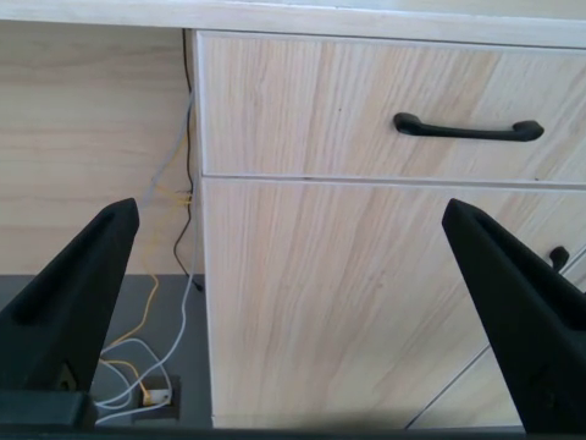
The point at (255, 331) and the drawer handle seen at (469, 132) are 41 centimeters apart.
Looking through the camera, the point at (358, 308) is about 59 centimeters away.
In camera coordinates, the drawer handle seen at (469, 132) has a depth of 34 centimeters.
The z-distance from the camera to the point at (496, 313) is 11 centimeters.
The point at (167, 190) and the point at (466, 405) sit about 83 centimeters from each other.
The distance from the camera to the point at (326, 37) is 28 centimeters.
